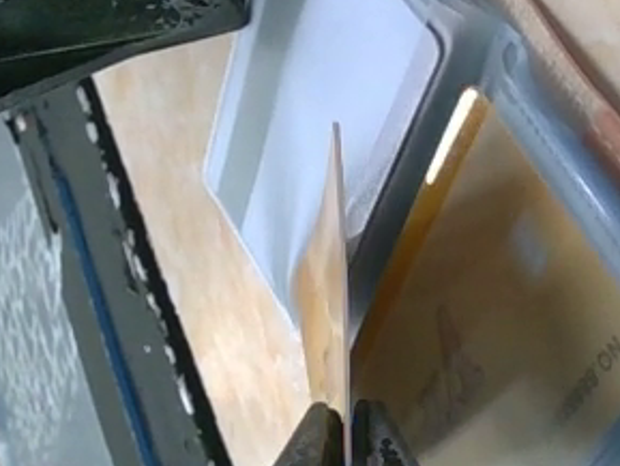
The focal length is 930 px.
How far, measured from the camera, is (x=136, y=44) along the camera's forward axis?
0.206 metres

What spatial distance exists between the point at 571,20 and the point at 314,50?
0.055 m

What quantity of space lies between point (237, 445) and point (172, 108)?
11.0cm

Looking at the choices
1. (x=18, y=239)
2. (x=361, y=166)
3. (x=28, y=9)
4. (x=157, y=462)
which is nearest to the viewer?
(x=361, y=166)

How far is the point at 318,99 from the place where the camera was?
18.0 centimetres

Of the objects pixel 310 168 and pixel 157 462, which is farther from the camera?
pixel 157 462

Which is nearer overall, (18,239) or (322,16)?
(322,16)

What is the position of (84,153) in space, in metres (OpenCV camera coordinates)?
(-0.096, -0.034, 0.410)

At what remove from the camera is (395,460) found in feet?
0.364

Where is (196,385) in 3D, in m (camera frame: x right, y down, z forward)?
(-0.040, 0.054, 0.329)

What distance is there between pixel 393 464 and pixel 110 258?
304 mm

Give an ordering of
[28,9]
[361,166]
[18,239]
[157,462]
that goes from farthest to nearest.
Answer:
[18,239] > [157,462] > [28,9] > [361,166]

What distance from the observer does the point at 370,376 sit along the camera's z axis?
18.3cm

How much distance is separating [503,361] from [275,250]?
77mm

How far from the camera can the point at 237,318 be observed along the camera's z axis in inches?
11.08

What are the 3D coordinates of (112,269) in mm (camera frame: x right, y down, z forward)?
(-83, 16, 400)

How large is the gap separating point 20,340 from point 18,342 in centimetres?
1.6

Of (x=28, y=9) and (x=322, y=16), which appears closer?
(x=322, y=16)

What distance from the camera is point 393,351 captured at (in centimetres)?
17.4

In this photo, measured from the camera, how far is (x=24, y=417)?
0.658m

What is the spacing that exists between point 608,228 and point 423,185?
4.3 cm

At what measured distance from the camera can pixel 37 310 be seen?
54.4cm

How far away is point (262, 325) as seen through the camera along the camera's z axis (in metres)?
0.264
